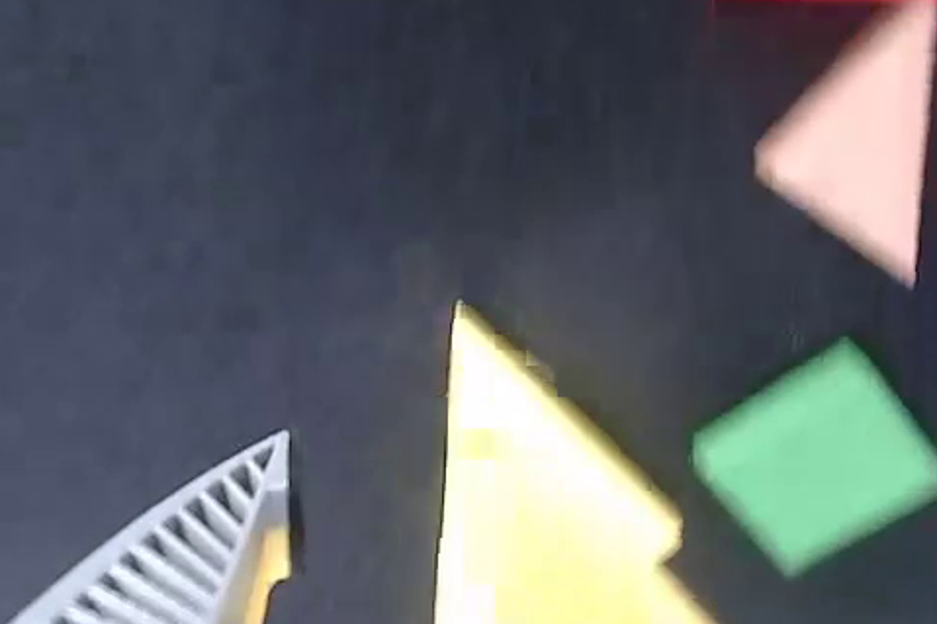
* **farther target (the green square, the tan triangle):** green square
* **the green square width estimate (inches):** 1.5
